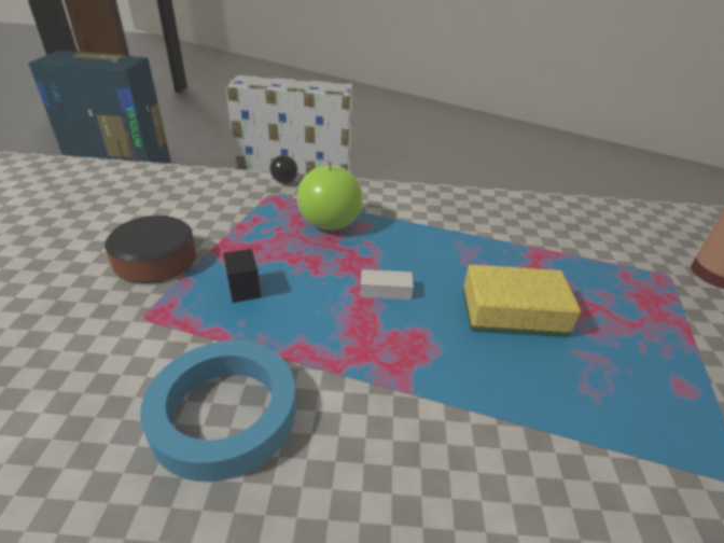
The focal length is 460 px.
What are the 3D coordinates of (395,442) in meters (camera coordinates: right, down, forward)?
(0.026, 0.128, 0.346)

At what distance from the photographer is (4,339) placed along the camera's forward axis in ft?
1.349

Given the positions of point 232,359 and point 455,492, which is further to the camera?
point 232,359

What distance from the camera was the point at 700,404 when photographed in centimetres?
38.3

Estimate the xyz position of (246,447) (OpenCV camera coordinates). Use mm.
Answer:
(-78, 118, 312)

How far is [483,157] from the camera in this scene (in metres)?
2.537

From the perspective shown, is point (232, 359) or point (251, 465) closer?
point (251, 465)

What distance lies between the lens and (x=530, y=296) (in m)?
0.431

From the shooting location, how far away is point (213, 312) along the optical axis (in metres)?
0.447

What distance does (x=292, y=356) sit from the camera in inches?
16.07

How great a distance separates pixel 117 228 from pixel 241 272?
0.159m

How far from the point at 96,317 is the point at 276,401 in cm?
21.4

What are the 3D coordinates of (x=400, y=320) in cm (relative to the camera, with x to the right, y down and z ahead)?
(3.7, 4.8, 45.0)

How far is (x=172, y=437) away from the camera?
0.316 metres

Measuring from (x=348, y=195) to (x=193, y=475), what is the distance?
328 mm

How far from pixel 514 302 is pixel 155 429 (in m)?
0.311

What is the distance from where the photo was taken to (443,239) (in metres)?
0.568

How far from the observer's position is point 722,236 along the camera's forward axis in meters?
0.497

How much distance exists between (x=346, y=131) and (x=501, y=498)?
1766mm

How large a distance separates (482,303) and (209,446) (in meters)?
0.254
